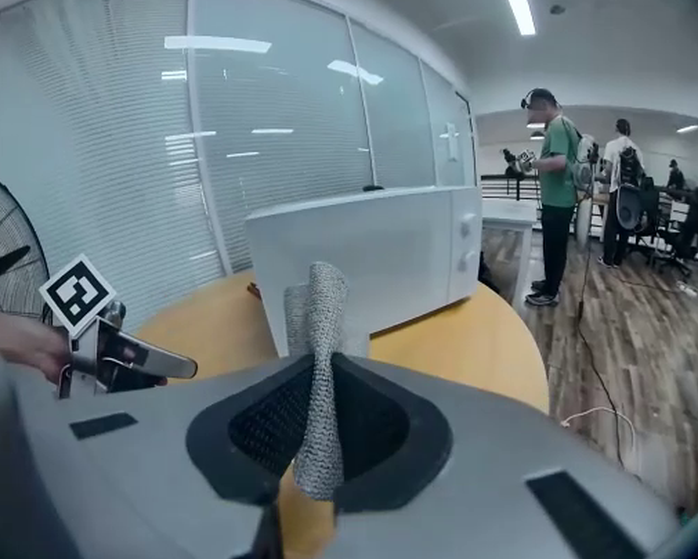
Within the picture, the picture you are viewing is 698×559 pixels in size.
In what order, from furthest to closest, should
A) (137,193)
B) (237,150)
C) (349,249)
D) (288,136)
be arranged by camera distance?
(288,136) > (237,150) > (137,193) > (349,249)

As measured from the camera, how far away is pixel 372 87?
117.3cm

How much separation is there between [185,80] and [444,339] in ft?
4.107

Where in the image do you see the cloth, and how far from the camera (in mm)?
(322, 316), 109 mm

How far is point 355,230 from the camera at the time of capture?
1.007 ft

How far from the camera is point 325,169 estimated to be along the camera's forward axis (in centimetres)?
108.8

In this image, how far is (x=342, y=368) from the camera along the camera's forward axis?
94mm

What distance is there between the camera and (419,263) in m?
0.373

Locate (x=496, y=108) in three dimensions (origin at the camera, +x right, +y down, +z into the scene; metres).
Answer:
(2.567, -2.695, 2.441)

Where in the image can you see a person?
[557,191]

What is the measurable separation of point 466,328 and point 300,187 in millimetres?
977

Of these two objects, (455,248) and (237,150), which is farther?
(237,150)

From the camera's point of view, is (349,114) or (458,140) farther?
(458,140)

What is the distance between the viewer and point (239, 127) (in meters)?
0.708

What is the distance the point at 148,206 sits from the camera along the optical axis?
0.556m

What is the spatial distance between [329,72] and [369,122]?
43.8 centimetres

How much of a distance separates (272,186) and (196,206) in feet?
1.218

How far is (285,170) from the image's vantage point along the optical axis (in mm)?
923

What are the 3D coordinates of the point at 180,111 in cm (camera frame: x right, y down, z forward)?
(-67.1, -66.6, 51.4)
